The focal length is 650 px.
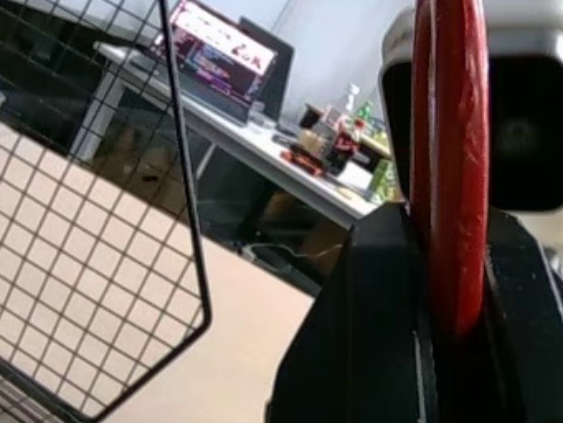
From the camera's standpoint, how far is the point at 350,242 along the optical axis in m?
0.073

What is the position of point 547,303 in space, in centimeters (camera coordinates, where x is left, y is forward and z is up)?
(-2.7, 6.4, -0.9)

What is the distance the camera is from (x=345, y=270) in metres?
0.070

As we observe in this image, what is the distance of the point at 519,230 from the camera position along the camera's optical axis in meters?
0.075

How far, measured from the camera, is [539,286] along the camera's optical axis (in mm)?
66

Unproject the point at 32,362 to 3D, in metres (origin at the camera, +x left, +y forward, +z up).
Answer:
(0.110, 0.310, -0.067)

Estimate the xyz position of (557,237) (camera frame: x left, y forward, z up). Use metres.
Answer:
(-0.073, 0.167, -0.007)

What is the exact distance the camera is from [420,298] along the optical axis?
0.066 meters

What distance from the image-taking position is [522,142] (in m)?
0.142

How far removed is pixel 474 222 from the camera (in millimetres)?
64

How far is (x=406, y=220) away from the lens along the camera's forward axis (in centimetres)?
7.6

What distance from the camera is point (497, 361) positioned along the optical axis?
0.199 feet
